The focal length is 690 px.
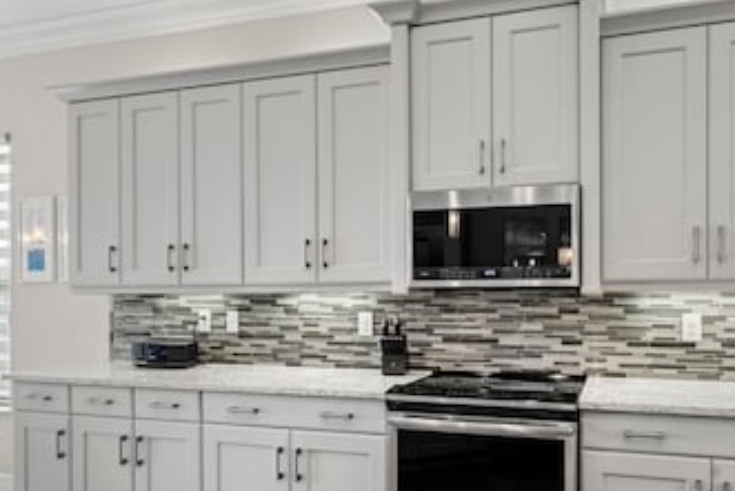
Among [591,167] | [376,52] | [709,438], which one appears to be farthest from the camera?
[376,52]

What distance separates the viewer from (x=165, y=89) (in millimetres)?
3917

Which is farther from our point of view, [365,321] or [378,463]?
[365,321]

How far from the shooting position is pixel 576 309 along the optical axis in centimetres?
319

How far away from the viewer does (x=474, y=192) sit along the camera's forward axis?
3042mm

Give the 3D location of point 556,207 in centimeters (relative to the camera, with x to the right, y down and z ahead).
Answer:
(81, -16, 289)

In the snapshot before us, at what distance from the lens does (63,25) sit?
4.73 m

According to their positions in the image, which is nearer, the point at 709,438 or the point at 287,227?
the point at 709,438

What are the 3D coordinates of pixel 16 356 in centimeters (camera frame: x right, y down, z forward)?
(-228, 76, 479)

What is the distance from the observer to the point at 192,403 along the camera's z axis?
10.9 ft

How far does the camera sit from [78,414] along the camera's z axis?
3615 millimetres

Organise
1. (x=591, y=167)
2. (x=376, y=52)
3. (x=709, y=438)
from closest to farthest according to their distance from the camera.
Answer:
1. (x=709, y=438)
2. (x=591, y=167)
3. (x=376, y=52)

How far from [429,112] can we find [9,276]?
3216mm

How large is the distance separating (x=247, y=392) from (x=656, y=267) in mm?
1888

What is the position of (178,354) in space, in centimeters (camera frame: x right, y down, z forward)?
(-101, 61, 387)

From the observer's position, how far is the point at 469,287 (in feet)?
10.2

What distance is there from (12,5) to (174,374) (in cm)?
251

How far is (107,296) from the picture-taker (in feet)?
14.6

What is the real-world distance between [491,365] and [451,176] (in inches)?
37.5

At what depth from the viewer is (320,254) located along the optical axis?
3460mm

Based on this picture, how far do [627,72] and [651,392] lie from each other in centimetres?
134

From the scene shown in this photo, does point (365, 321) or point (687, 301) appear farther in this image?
point (365, 321)

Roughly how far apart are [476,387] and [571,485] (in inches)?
22.4
